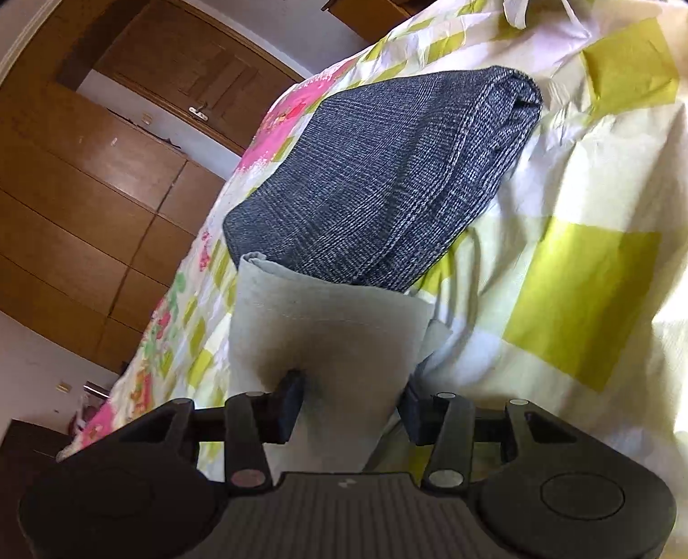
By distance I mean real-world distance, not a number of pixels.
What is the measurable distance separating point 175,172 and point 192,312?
1.892m

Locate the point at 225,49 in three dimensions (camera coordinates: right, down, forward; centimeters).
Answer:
(-103.3, -204.5, 233.6)

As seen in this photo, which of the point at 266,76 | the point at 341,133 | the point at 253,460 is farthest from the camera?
the point at 266,76

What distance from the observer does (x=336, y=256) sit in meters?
0.190

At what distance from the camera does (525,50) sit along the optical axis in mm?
174

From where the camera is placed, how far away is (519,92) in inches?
6.02

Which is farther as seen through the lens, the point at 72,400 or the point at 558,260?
the point at 72,400

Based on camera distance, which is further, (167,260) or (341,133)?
(167,260)

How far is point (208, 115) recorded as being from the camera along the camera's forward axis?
8.078ft

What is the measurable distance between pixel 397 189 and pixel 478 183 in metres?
0.046

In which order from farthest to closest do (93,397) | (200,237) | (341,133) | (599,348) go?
(93,397) → (200,237) → (341,133) → (599,348)

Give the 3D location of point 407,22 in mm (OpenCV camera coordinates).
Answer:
(106, -437, 441)

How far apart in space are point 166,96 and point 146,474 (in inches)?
121.28

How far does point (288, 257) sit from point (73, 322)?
2.626m

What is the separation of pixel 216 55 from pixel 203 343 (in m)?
2.948

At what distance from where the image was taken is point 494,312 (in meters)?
0.138

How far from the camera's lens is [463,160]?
163mm

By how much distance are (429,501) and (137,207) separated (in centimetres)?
244.4

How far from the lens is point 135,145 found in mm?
1840

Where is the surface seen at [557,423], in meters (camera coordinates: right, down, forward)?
(0.054, 0.036, 0.067)

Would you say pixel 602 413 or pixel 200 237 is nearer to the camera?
pixel 602 413

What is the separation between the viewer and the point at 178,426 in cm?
7.0

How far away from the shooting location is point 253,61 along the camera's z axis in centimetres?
247.4
